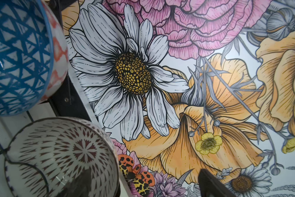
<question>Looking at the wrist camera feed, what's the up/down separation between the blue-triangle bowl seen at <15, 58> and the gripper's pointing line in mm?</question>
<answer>up by 76 mm</answer>
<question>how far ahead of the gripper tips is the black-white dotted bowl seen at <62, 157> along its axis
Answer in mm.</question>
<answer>approximately 53 mm</answer>
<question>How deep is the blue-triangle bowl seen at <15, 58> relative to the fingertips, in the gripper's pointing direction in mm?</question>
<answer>approximately 88 mm</answer>
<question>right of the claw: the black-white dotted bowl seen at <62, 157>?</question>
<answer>no</answer>
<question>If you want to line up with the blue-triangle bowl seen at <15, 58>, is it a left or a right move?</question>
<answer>left</answer>
